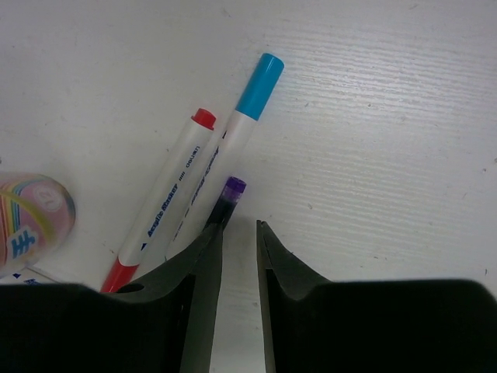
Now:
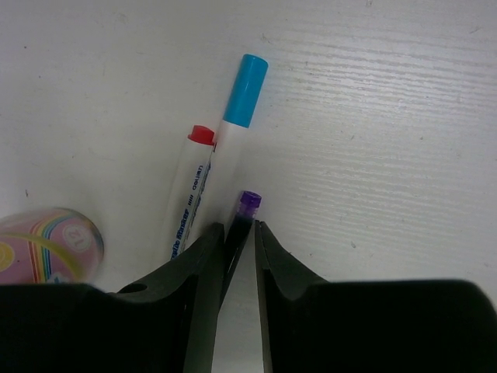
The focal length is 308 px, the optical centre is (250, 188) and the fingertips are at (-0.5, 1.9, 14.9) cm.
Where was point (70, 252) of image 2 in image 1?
[40, 210]
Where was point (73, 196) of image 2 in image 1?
[46, 163]
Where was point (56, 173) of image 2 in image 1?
[29, 140]
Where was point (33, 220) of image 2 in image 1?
[4, 179]
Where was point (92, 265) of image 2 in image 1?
[62, 225]
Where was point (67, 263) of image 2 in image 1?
[37, 219]
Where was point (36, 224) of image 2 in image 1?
[7, 182]
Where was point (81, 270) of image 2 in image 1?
[51, 228]
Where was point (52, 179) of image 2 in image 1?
[25, 145]
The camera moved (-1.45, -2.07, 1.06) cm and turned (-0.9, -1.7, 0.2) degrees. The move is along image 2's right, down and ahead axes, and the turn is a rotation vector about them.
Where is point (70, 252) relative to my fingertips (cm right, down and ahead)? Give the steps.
Same point in image 1: (40, 210)
Lens distortion: small
Without the rotation = (40, 210) rotated by (0.9, 1.7, -0.2) degrees = (53, 205)
Parallax in y = 205 - 252 = -47 px
Pixels from centre = 205 - 188 = 17 px
Depth = (focal length * move down - pixels from centre * move ahead) / parallax = (308 * (-2.07) - 17 * 1.06) / (-47) = (-637.56 - 18.02) / (-47) = -655.58 / (-47) = 13.9 cm
Right of the camera = (x - centre x) * depth / focal length = (70 - 250) * 13.9 / 308 = -8.1 cm
Down from the camera = (y - centre y) * depth / focal length = (252 - 188) * 13.9 / 308 = 2.9 cm
Offset = (right, down, depth) - fingertips = (-8.1, 2.9, 13.9) - (-0.5, 1.9, 14.9) = (-7.6, 1.0, -1.0) cm
Between the fingers? no
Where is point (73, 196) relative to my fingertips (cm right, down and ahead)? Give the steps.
Same point in image 1: (46, 163)
Lens distortion: small
Without the rotation = (46, 163) rotated by (0.9, 1.7, -0.2) degrees = (59, 159)
Parallax in y = 159 - 196 = -37 px
Pixels from centre = 159 - 188 = -29 px
Depth = (focal length * move down - pixels from centre * move ahead) / parallax = (308 * (-2.07) - (-29) * 1.06) / (-37) = (-637.56 - (-30.74)) / (-37) = -606.82 / (-37) = 16.4 cm
Right of the camera = (x - centre x) * depth / focal length = (73 - 250) * 16.4 / 308 = -9.4 cm
Down from the camera = (y - centre y) * depth / focal length = (196 - 188) * 16.4 / 308 = 0.4 cm
Offset = (right, down, depth) - fingertips = (-9.4, 0.4, 16.4) - (-0.5, 1.9, 14.9) = (-8.9, -1.5, 1.5) cm
Between the fingers? no
